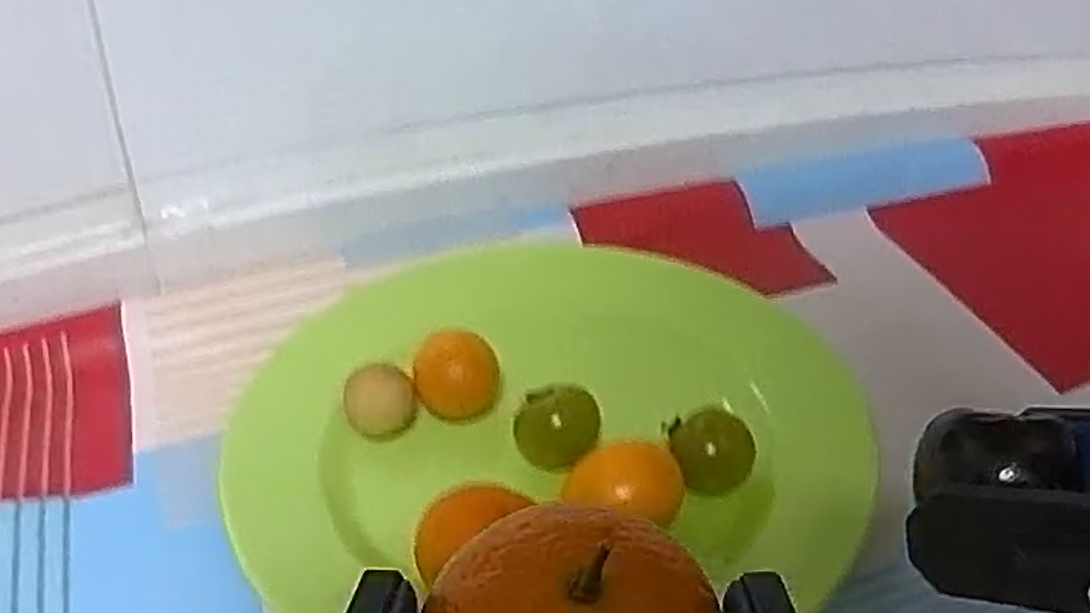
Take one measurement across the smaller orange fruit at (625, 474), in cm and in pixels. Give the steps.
Actual size ≈ 3.3 cm
Opposite edges: (578, 462), (684, 490)
Size in pixels = sqrt((684 - 578)^2 + (490 - 462)^2) = 110 px
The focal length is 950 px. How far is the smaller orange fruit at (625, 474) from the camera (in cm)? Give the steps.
Distance from the camera = focal length * actual size / size in pixels = 950 * 3.3 / 110 = 28.5 cm
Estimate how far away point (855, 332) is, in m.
0.39
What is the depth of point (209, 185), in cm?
38.1
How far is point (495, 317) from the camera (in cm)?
37.2
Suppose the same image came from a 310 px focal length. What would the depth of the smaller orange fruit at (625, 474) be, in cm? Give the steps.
Distance from the camera = focal length * actual size / size in pixels = 310 * 3.3 / 110 = 9.3 cm
